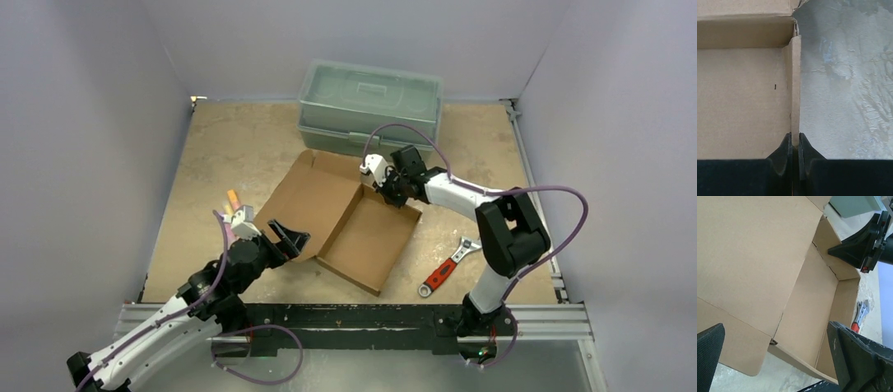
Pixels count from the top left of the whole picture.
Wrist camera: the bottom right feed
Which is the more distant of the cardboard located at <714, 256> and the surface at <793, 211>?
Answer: The surface at <793, 211>.
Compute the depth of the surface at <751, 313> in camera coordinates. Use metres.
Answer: Approximately 0.203 metres.
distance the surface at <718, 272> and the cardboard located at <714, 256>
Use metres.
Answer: Approximately 0.017 metres.
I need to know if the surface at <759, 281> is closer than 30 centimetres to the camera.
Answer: Yes.
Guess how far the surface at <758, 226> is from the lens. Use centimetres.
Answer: Approximately 22.7 centimetres.
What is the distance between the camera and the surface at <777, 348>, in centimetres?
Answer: Approximately 22.5 centimetres.
